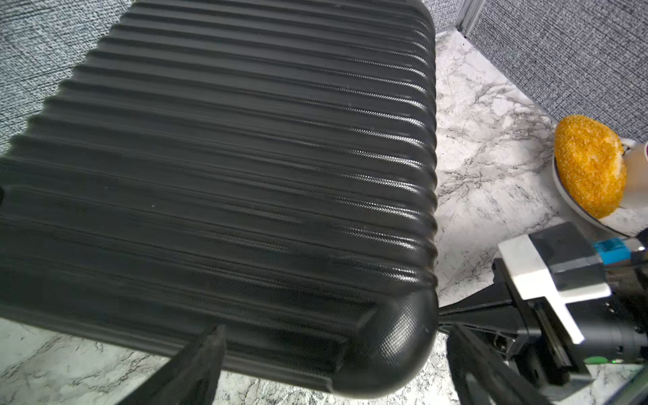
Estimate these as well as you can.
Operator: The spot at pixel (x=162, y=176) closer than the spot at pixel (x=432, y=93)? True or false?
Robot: true
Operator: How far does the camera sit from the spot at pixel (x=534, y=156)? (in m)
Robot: 0.442
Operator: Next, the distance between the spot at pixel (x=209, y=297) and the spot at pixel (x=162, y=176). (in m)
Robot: 0.084
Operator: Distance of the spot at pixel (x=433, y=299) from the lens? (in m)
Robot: 0.141
